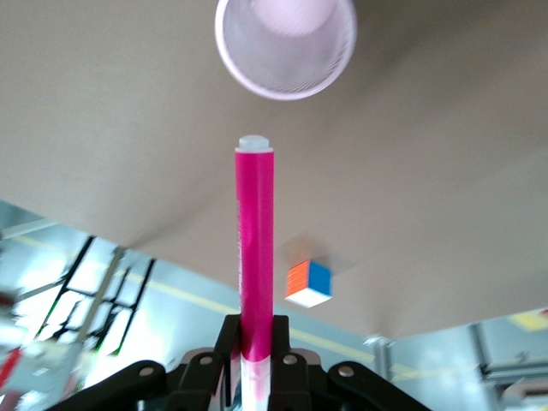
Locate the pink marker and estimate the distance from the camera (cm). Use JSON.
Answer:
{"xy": [256, 257], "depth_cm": 12.2}

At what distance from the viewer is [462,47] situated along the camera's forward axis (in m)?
0.293

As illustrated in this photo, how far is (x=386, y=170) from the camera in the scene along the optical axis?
16.53 inches

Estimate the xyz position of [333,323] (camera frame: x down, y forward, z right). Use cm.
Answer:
(29.9, 86.9, 14.9)

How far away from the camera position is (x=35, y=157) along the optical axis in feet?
1.519

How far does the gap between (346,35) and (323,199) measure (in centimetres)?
27.6

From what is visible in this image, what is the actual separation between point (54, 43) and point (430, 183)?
1.483ft

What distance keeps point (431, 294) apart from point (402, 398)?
66.1 centimetres

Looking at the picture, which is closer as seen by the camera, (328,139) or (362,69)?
(362,69)

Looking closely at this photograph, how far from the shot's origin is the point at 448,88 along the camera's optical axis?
32.4 centimetres

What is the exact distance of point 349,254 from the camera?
588mm

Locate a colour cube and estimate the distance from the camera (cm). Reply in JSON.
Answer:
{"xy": [308, 283], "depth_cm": 59.1}

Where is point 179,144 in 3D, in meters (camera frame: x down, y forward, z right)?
(-0.082, 0.417, -0.122)

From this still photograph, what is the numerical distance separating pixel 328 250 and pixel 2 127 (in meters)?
0.502

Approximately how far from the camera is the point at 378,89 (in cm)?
33.3

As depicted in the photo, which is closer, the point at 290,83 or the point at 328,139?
the point at 290,83

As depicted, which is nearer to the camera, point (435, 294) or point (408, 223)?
point (408, 223)

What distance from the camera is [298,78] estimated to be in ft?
0.812

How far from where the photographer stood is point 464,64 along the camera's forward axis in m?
0.305
